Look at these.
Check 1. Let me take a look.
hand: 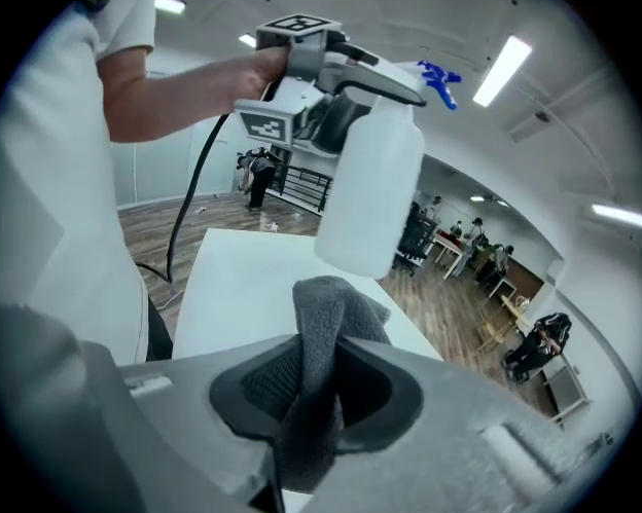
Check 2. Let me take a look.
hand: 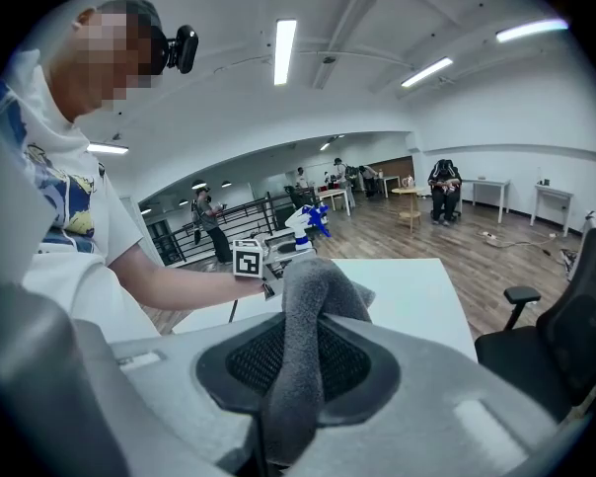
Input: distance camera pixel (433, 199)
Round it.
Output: Roughly 7 feet.
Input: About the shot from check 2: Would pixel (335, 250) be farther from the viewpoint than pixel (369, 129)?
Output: No.
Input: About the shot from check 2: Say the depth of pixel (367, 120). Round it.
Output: Roughly 10 feet.
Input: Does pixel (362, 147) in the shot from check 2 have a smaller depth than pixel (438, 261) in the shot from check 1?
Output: No.
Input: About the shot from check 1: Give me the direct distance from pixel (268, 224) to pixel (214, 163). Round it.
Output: Roughly 7 feet.
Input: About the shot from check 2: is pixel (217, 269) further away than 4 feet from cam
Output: Yes.
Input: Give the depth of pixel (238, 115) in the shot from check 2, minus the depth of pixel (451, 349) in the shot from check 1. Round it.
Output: 4 feet.
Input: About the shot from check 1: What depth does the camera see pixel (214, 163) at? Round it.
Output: Roughly 9 feet.
